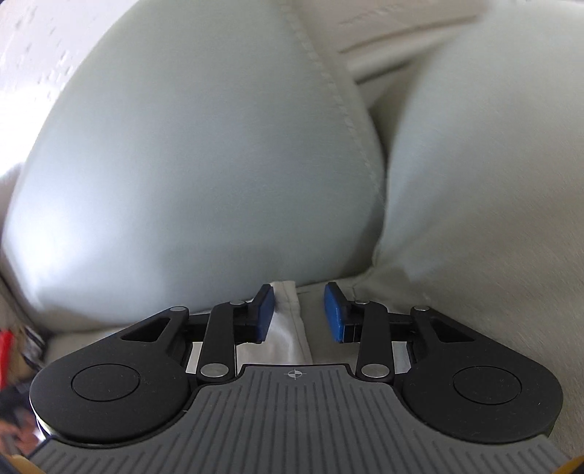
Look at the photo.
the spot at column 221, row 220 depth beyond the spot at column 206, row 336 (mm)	87
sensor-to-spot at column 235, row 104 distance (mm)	126
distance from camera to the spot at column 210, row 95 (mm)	122
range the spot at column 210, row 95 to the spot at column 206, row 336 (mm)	114
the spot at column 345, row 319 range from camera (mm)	96
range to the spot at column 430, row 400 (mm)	45
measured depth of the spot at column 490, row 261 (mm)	88
